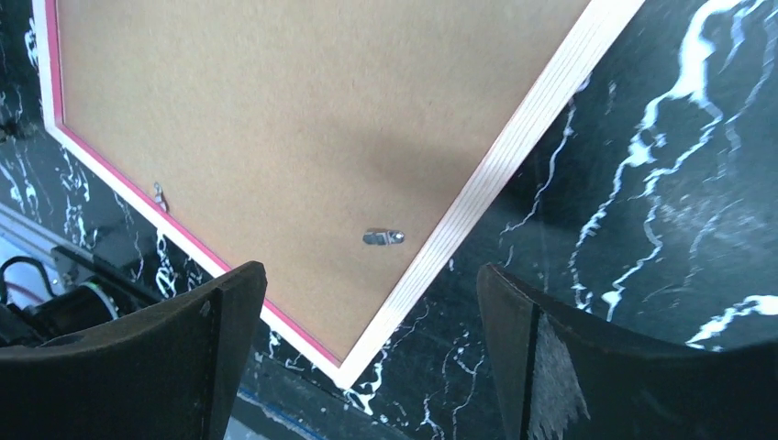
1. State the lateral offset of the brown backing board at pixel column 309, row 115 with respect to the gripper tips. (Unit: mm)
34 to the left
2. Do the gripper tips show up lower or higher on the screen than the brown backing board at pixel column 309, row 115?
lower
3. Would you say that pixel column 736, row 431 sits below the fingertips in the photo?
yes
